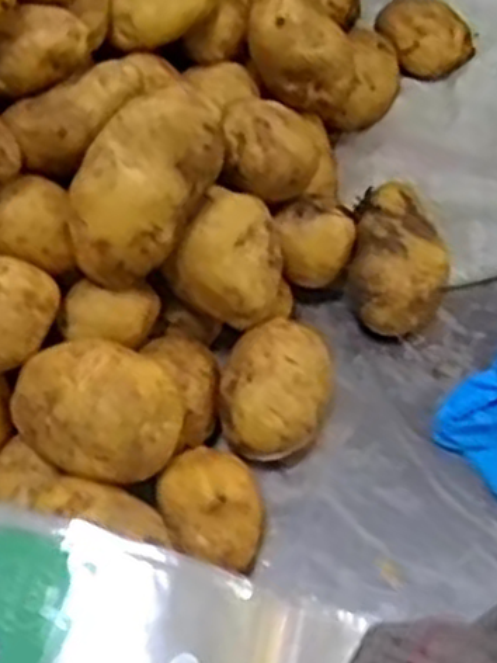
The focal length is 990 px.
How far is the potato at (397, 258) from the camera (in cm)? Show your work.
Edges: (405, 183), (388, 337)
True size ≈ 10.3 cm
Size in pixels = √((405 − 388)² + (337 − 183)²) = 155 px
Distance = focal length × true size ÷ size in pixels = 990 × 10.3 ÷ 155 = 65.8 cm
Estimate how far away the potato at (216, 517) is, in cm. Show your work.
Edges: (211, 447), (211, 563)
True size ≈ 6.7 cm
Size in pixels = 563 − 447 = 116 px
Distance = focal length × true size ÷ size in pixels = 990 × 6.7 ÷ 116 = 57.2 cm
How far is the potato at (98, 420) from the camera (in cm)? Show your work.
Edges: (10, 412), (185, 412)
True size ≈ 9.7 cm
Size in pixels = 185 − 10 = 175 px
Distance = focal length × true size ÷ size in pixels = 990 × 9.7 ÷ 175 = 54.9 cm
